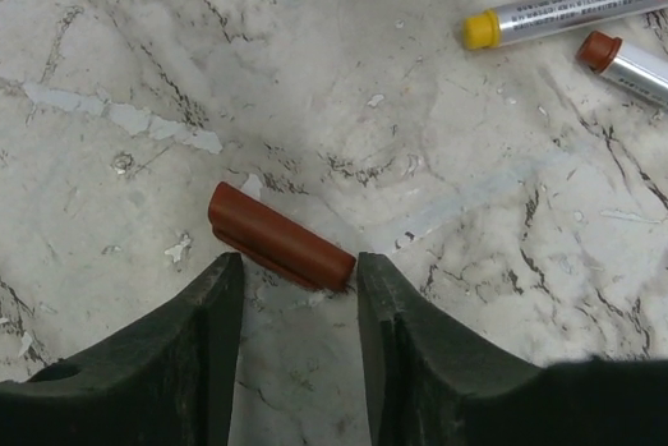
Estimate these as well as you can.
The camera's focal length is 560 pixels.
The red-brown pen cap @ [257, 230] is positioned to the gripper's left.
